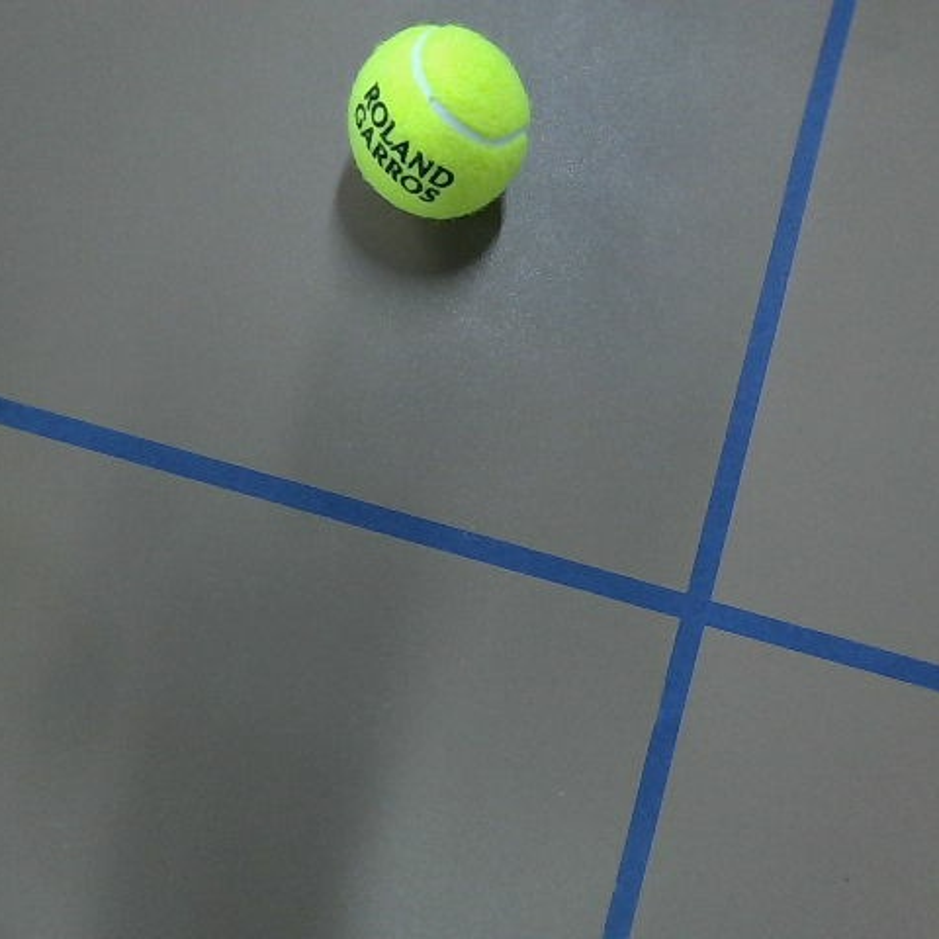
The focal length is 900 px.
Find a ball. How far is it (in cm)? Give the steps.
Pixel: (439, 98)
Edges: (349, 121), (529, 121)
Size in pixels = 529 − 349 = 180 px
Physical size ≈ 6.5 cm
Depth = focal length × physical size ÷ size in pixels = 900 × 6.5 ÷ 180 = 32.5 cm
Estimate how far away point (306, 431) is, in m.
0.358
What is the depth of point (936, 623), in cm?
36.5
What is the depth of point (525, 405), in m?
0.365
